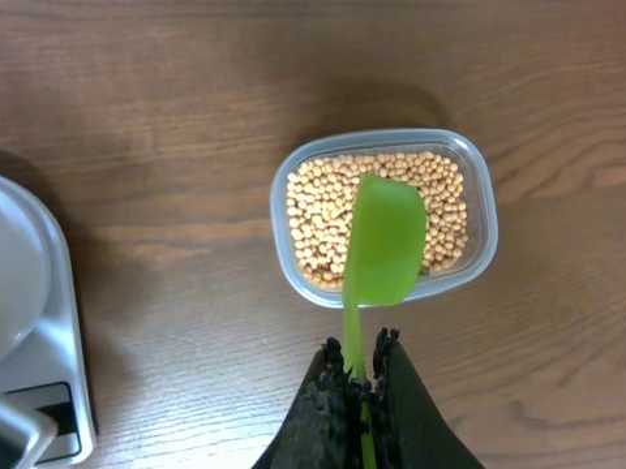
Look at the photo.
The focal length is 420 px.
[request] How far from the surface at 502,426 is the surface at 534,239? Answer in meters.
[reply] Looks like 0.174 meters.
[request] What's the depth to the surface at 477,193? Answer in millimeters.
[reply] Around 306 millimeters.
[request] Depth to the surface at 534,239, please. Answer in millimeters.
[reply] It's about 382 millimeters away.
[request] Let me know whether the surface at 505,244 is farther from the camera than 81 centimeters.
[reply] No
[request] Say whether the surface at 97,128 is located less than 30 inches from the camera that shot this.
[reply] Yes
